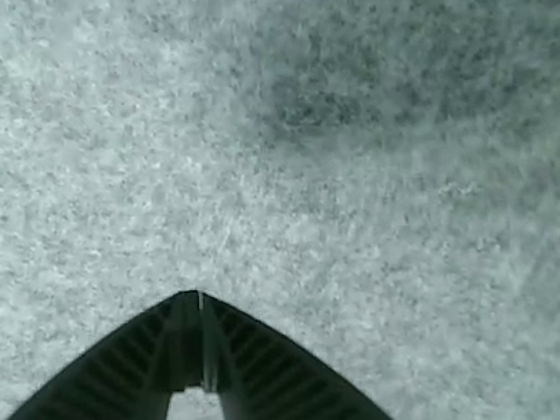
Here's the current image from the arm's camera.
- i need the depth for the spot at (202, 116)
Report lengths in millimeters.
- 159 mm, roughly.
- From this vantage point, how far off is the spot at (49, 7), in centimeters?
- 14.7 cm.
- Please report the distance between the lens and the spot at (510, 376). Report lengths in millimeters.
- It's 192 mm away.
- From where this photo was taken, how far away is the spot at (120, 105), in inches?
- 6.2 in from the camera.
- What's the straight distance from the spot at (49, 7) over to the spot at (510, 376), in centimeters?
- I'd say 16.4 cm.
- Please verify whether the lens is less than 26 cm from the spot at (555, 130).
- yes
